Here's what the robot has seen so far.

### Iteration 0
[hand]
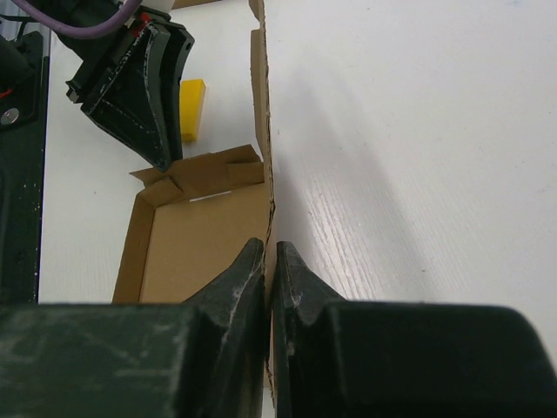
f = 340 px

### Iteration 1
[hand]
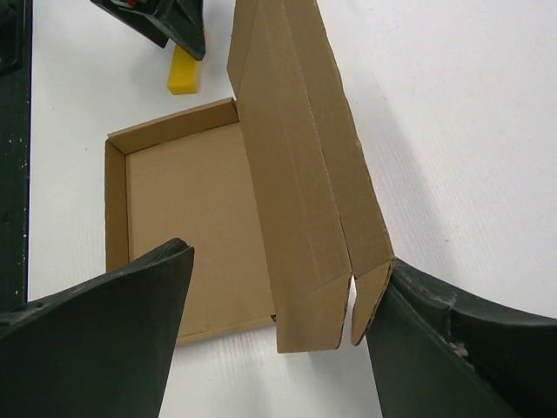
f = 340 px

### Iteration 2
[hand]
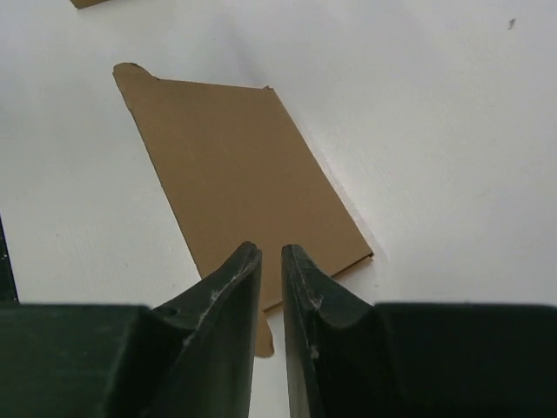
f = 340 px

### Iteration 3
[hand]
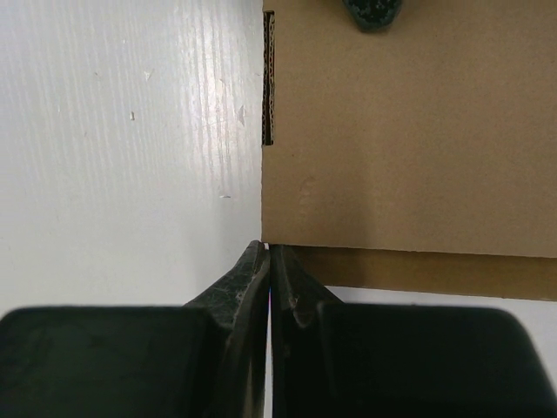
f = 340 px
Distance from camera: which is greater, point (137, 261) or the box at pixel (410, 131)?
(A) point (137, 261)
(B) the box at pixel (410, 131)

A

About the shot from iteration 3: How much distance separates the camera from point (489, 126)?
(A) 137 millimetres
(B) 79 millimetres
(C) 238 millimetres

A

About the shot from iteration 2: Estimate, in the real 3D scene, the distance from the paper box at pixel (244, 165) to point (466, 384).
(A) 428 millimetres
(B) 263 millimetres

B

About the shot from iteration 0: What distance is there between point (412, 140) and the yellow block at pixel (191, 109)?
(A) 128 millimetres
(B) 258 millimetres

B

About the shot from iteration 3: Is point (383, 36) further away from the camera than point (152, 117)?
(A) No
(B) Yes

A

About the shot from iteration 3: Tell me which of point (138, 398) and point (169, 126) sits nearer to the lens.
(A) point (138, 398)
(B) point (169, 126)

A

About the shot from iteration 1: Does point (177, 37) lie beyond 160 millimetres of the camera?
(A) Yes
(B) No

A

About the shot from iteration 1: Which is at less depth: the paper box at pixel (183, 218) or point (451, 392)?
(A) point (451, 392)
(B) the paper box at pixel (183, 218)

A

